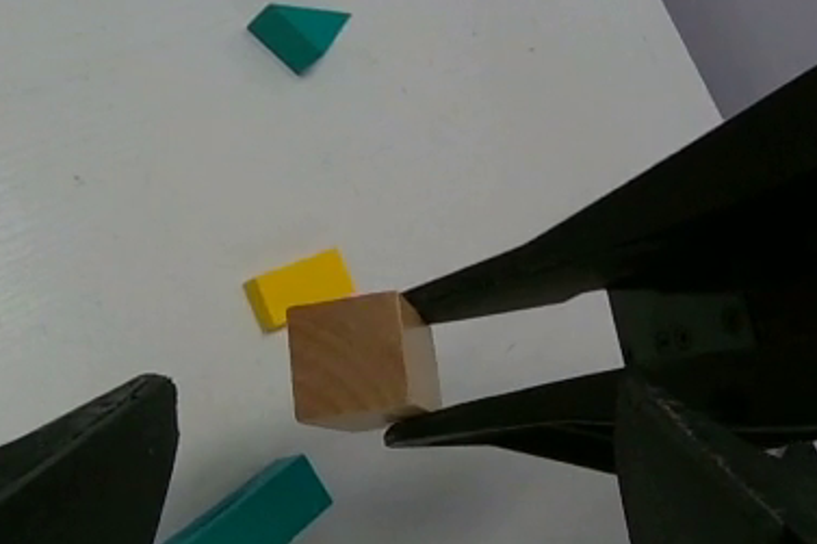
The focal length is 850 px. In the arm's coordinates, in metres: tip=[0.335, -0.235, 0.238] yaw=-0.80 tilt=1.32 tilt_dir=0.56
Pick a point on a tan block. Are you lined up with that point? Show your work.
Tan block: pixel (362, 358)
Going straight down, the gripper lands at: (27, 510)
Offset right in the image: about 0.012 m
Offset up in the image: about 0.016 m
Image right, in the arm's axes = (cos(yaw), sin(yaw)) = (cos(-0.80), sin(-0.80)) = (0.697, -0.717)
Image up, in the arm's axes = (-sin(yaw), cos(yaw)) = (0.717, 0.697)
Move = offset right * image right + offset up * image up = 0.012 * (0.697, -0.717) + 0.016 * (0.717, 0.697) = (0.020, 0.003) m
Target = tip + move = (0.335, -0.235) + (0.020, 0.003) = (0.355, -0.232) m
Length of the move = sqrt(0.020^2 + 0.003^2) = 0.02022 m
Lined up (within 0.02 m)? 0.02022 >= 0.02, so no
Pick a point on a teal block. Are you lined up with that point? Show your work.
Teal block: pixel (248, 529)
Going straight down, the gripper lands at: (27, 510)
Offset right in the image: about 0.072 m
Offset up in the image: about -0.005 m
Image right, in the arm's axes = (cos(yaw), sin(yaw)) = (cos(-0.80), sin(-0.80)) = (0.697, -0.717)
Image up, in the arm's axes = (-sin(yaw), cos(yaw)) = (0.717, 0.697)
Move = offset right * image right + offset up * image up = 0.072 * (0.697, -0.717) + (-0.005) * (0.717, 0.697) = (0.047, -0.055) m
Target = tip + move = (0.335, -0.235) + (0.047, -0.055) = (0.382, -0.290) m
Length of the move = sqrt(0.047^2 + (-0.055)^2) = 0.072 m
Lined up (within 0.02 m)? 0.072 >= 0.02, so no
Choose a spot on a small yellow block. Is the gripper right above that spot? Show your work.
Small yellow block: pixel (319, 280)
Going straight down, the gripper lands at: (27, 510)
Offset right in the image: about 0.109 m
Offset up in the image: about 0.114 m
Image right, in the arm's axes = (cos(yaw), sin(yaw)) = (cos(-0.80), sin(-0.80)) = (0.697, -0.717)
Image up, in the arm's axes = (-sin(yaw), cos(yaw)) = (0.717, 0.697)
Move = offset right * image right + offset up * image up = 0.109 * (0.697, -0.717) + 0.114 * (0.717, 0.697) = (0.158, 0.001) m
Target = tip + move = (0.335, -0.235) + (0.158, 0.001) = (0.493, -0.234) m
Length of the move = sqrt(0.158^2 + 0.001^2) = 0.158 m
Lined up (within 0.02 m)? 0.158 >= 0.02, so no
